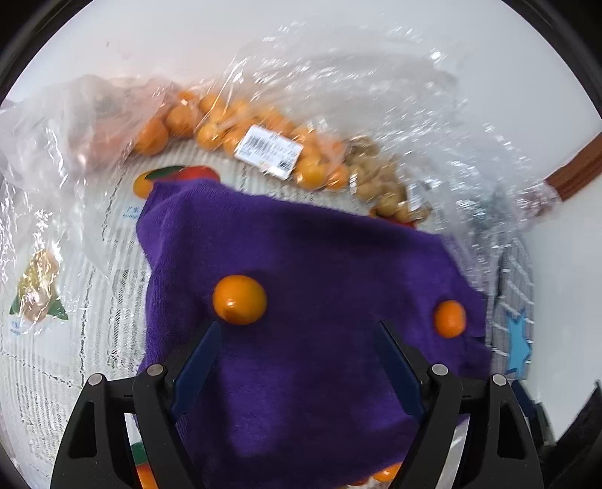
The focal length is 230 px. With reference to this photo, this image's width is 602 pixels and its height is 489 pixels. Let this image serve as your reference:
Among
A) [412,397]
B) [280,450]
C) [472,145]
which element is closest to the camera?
[412,397]

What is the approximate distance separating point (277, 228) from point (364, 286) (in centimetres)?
9.4

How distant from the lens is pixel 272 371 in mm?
149

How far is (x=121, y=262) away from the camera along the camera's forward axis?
141 mm

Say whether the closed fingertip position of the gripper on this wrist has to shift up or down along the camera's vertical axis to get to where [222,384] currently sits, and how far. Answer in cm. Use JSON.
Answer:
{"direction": "down", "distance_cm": 4.8}

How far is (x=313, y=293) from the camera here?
0.184 metres

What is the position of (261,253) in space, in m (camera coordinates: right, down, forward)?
(-0.028, -0.005, 0.177)

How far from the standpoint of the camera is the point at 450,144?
0.200m

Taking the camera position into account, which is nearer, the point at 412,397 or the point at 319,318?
the point at 412,397

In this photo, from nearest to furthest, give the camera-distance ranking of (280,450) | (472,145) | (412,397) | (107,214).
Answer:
(412,397)
(280,450)
(107,214)
(472,145)

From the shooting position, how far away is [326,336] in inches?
6.84

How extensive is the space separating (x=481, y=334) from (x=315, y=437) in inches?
8.88

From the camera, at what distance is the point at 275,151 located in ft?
0.664

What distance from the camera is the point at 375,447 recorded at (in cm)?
14.2

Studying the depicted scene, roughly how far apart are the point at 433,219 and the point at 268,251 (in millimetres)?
187

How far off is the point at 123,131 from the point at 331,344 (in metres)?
0.253

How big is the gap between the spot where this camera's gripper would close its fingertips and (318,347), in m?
0.051

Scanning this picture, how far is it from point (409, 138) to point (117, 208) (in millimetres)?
306

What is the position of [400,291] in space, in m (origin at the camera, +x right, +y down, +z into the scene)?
(0.103, 0.031, 0.216)

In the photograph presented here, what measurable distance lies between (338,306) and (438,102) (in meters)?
0.260

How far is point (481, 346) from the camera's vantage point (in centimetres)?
20.3

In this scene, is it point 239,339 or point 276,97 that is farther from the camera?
point 276,97

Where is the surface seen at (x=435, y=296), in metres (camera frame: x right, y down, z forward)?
(0.157, 0.040, 0.229)

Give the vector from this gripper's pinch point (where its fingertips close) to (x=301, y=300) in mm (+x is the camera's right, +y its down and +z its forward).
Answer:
(3, -4, 48)

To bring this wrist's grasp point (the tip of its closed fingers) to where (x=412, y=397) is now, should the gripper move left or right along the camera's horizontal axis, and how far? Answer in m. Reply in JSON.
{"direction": "right", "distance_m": 0.041}

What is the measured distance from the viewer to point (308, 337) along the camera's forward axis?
0.553 ft

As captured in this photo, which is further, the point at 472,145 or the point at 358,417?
the point at 472,145
